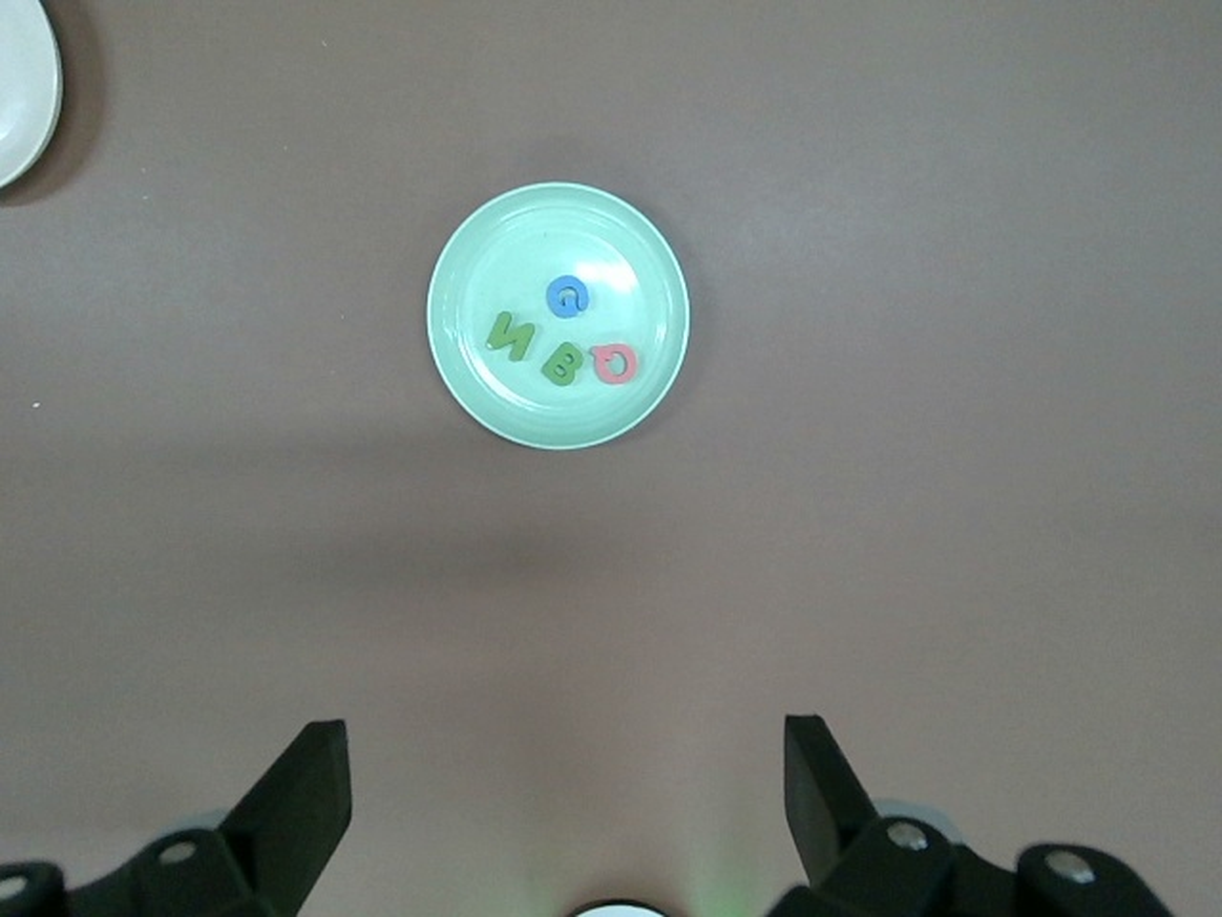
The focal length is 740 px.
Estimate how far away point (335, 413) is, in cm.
59.9
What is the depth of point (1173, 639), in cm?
61.9
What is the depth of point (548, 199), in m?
0.551
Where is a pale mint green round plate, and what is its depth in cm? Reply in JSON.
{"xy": [558, 373], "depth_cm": 58.2}
